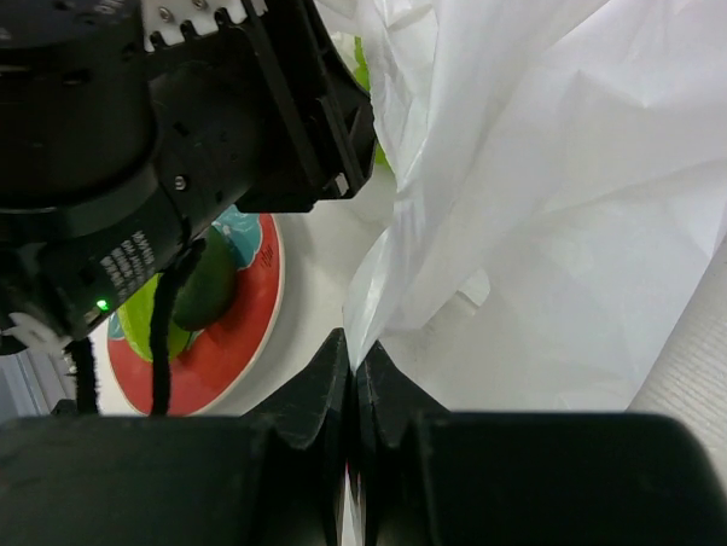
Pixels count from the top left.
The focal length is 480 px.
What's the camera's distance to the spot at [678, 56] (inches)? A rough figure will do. 10 in
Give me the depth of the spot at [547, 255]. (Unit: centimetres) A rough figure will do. 28 cm
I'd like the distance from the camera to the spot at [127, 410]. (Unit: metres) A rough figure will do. 0.44 m
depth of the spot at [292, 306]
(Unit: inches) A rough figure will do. 15 in
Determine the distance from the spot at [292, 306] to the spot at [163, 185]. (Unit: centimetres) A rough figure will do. 23 cm
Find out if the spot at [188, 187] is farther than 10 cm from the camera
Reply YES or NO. YES
